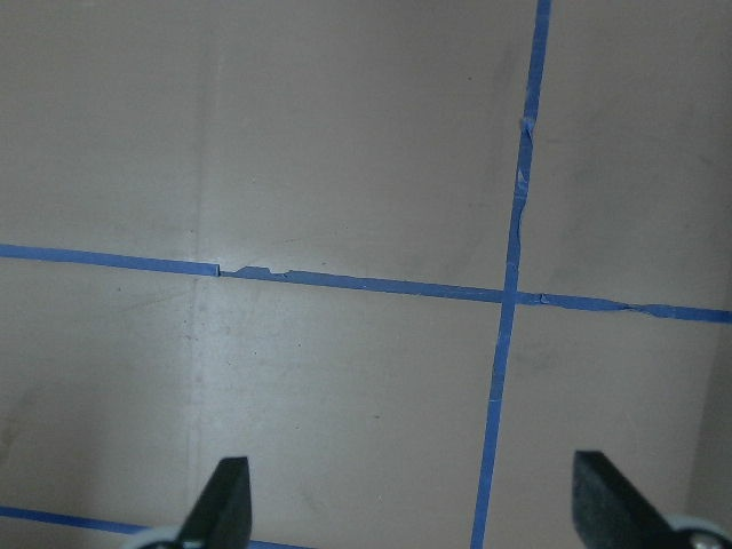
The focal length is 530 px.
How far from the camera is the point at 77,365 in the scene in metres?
0.450

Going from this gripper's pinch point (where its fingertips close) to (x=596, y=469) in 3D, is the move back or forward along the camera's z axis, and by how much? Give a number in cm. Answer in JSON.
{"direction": "back", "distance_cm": 2.7}

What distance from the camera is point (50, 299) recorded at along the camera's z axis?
444 millimetres

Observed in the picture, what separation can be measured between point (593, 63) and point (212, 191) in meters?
0.304

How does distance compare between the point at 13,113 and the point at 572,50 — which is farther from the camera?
the point at 13,113

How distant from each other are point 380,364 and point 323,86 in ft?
0.731

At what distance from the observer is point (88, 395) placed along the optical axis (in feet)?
1.486

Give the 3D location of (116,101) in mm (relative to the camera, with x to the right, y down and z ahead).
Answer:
(-203, -134, 417)

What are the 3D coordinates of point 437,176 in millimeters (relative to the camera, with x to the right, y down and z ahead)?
(50, -72, 406)

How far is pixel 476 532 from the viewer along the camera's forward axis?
0.444m

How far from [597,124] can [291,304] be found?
0.272 meters

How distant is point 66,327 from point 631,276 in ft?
1.514

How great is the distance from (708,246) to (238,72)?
38.1 cm

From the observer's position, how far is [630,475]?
428 mm

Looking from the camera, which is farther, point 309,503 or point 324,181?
point 309,503

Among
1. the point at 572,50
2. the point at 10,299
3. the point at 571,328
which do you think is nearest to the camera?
the point at 572,50

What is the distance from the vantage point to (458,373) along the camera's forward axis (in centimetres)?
42.6

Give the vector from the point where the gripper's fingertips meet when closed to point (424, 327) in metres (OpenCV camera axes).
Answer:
(0.031, -0.015, 0.263)

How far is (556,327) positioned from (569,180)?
114 millimetres

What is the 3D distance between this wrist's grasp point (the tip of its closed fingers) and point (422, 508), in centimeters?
31.9

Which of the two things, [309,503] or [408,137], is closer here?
[408,137]

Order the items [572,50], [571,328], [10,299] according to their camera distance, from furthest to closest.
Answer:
[10,299]
[571,328]
[572,50]

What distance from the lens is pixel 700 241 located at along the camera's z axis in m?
0.398

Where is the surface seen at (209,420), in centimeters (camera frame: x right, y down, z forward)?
(-13.8, 12.7, 44.8)

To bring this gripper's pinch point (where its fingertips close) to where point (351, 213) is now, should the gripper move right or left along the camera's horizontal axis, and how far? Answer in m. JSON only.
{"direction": "left", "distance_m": 0.027}

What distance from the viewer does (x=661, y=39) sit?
14.96 inches

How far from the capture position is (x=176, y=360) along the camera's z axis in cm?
44.3
